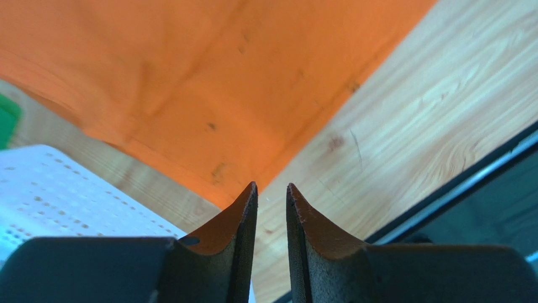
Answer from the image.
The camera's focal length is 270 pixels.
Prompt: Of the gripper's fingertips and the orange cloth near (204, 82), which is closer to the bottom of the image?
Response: the gripper's fingertips

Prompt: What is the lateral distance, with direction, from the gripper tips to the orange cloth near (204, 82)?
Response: left: 6.1 cm

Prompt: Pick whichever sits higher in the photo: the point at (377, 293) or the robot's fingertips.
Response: the robot's fingertips

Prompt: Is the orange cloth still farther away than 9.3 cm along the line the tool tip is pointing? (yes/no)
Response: yes

